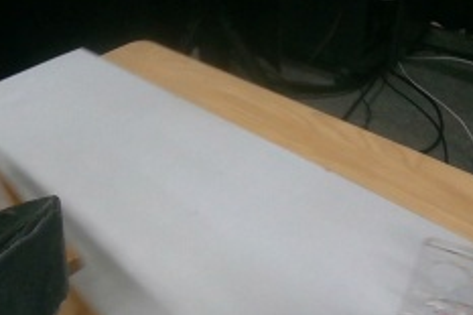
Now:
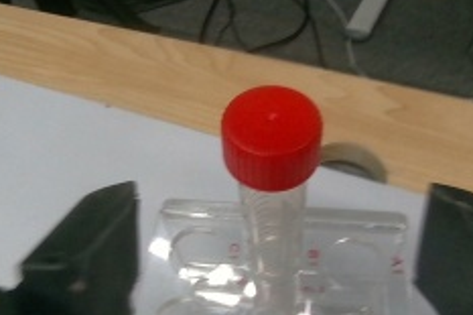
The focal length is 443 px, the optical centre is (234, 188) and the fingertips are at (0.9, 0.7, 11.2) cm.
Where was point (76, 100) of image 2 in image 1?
[302, 160]
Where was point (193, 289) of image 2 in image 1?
[436, 310]
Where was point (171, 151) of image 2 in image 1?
[378, 214]
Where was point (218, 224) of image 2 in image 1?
[466, 260]
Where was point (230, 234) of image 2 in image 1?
out of view
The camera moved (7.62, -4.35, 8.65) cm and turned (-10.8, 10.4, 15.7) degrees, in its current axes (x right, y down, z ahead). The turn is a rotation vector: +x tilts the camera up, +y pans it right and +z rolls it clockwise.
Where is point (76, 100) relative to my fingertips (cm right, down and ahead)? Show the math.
Same point in image 1: (302, 160)
Lens distortion: small
Corrected for the turn = (302, 160) rotated by (10.8, -10.4, -15.7) degrees = (201, 69)
Disparity in x = 201 - 76 = 125 px
Pixels from centre = 201 - 234 = -33 px
Depth = (focal length × move right - pixels from centre × move ahead) / disparity = (443 × 7.62 - (-33) × 8.65) / 125 = (3375.66 - (-285.45)) / 125 = 3661.11 / 125 = 29.3 cm
Right of the camera = (x - centre x) × depth / focal length = (76 - 234) × 29.3 / 443 = -10.5 cm
Down from the camera = (y - centre y) × depth / focal length = (100 - 188) × 29.3 / 443 = -5.8 cm
Offset = (right, down, depth) - fingertips = (-10.5, -5.8, 29.3) - (0.9, 0.7, 11.2) = (-11.4, -6.5, 18.1) cm
Would closing now pinch that exact spot? no
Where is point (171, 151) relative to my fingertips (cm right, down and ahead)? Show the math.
Same point in image 1: (378, 214)
Lens distortion: small
Corrected for the turn = (378, 214) rotated by (10.8, -10.4, -15.7) degrees = (286, 103)
Disparity in x = 286 - 171 = 115 px
Pixels from centre = 286 - 234 = 52 px
Depth = (focal length × move right - pixels from centre × move ahead) / disparity = (443 × 7.62 - 52 × 8.65) / 115 = (3375.66 - 449.8) / 115 = 2925.86 / 115 = 25.4 cm
Right of the camera = (x - centre x) × depth / focal length = (171 - 234) × 25.4 / 443 = -3.6 cm
Down from the camera = (y - centre y) × depth / focal length = (151 - 188) × 25.4 / 443 = -2.1 cm
Offset = (right, down, depth) - fingertips = (-3.6, -2.1, 25.4) - (0.9, 0.7, 11.2) = (-4.5, -2.8, 14.2) cm
Would closing now pinch that exact spot? no
